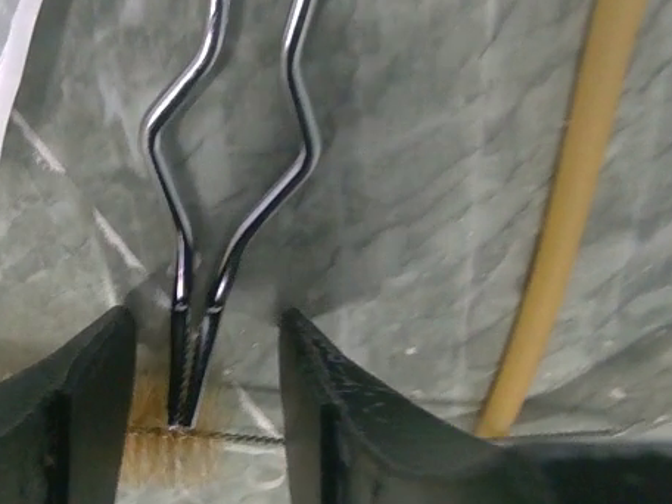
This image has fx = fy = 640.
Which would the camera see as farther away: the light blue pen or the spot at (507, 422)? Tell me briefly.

The camera can't see the light blue pen from here.

